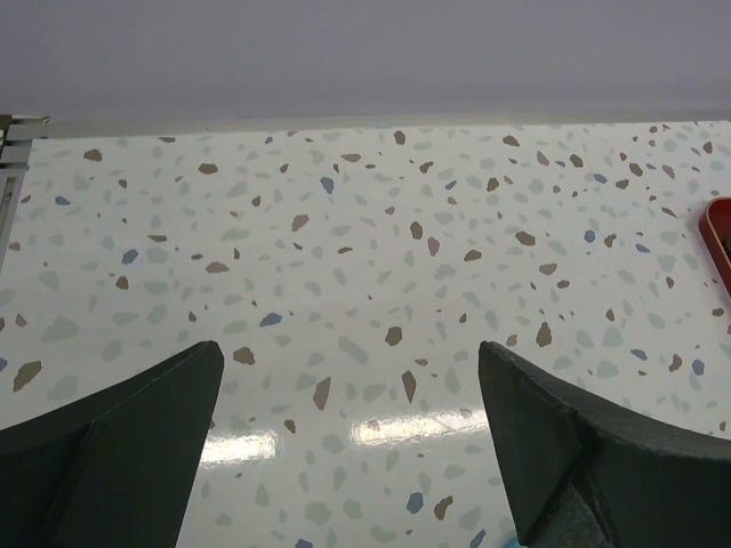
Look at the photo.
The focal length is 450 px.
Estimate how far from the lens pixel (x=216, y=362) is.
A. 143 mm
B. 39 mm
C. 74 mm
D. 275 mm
A. 143 mm
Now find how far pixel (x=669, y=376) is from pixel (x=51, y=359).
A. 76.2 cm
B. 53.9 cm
B. 53.9 cm
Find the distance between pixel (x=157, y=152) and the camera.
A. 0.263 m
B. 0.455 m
B. 0.455 m
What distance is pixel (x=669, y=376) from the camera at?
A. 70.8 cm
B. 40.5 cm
B. 40.5 cm
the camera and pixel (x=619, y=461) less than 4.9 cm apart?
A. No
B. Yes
A. No
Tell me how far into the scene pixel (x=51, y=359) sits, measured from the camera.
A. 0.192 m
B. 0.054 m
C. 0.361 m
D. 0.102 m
C. 0.361 m
